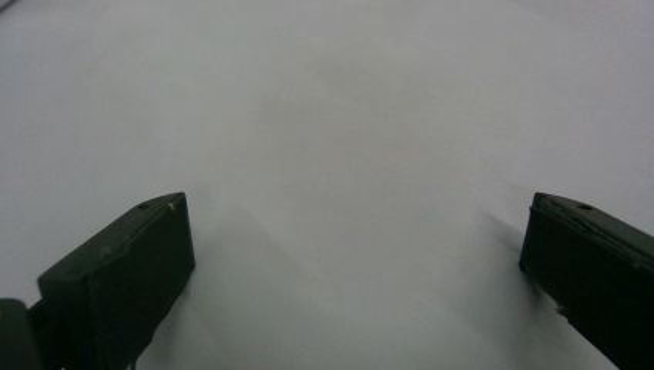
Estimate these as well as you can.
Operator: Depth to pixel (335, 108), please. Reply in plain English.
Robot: The distance from the camera to pixel (335, 108) is 120 mm.
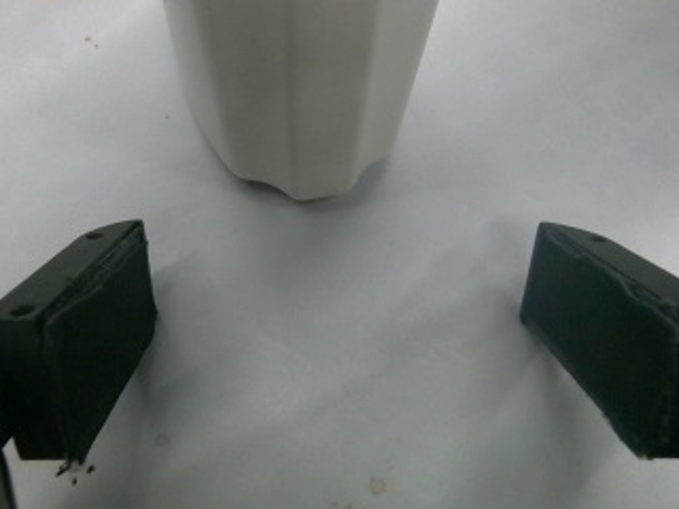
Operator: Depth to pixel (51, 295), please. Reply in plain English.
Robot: The distance from the camera to pixel (51, 295) is 62 mm.
